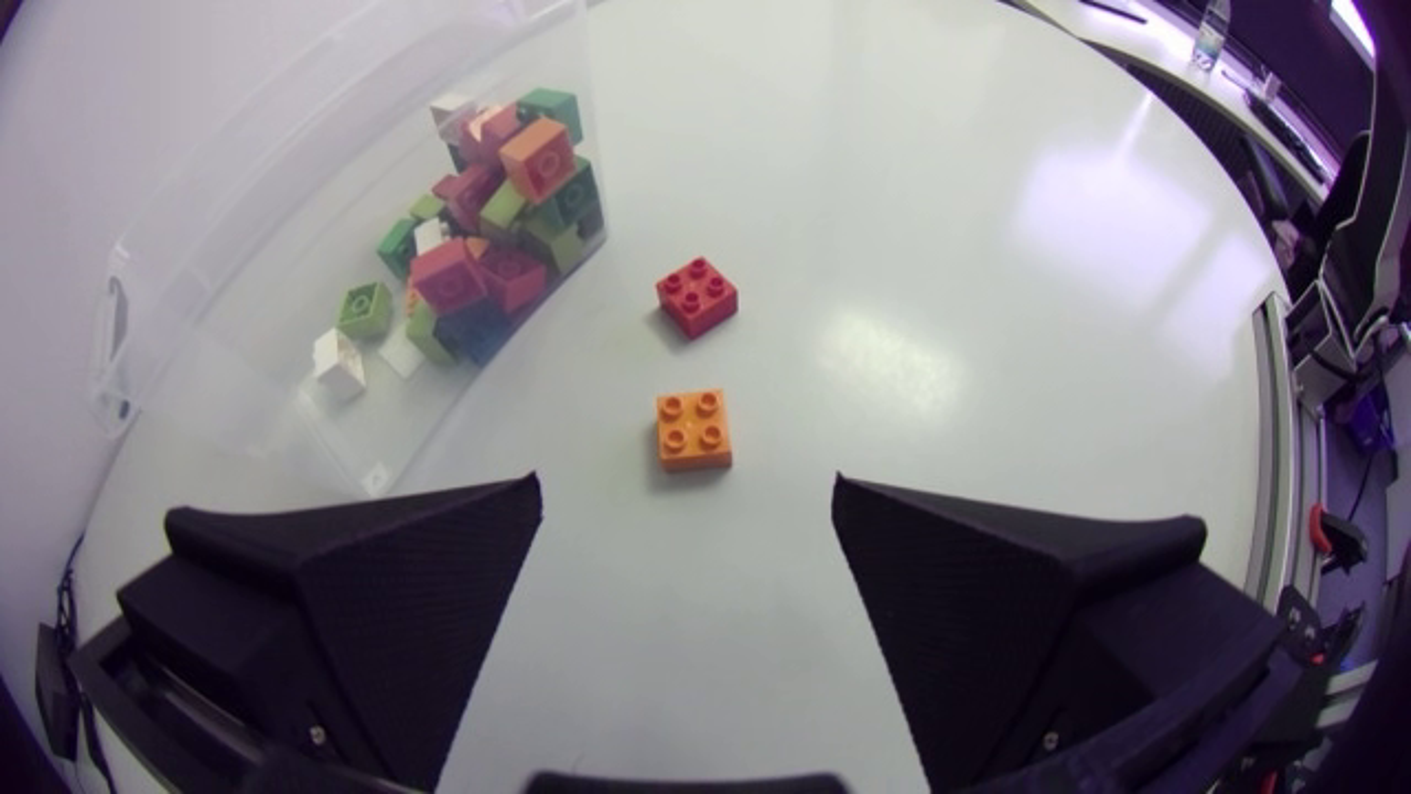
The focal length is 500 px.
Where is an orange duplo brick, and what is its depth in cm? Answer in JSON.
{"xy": [693, 426], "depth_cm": 22.1}
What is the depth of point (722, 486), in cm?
22.5
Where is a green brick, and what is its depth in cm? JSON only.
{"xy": [364, 312], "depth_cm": 17.6}
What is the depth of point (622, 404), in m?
0.251
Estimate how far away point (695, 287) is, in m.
0.262
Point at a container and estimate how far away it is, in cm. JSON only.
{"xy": [437, 91], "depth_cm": 14.7}
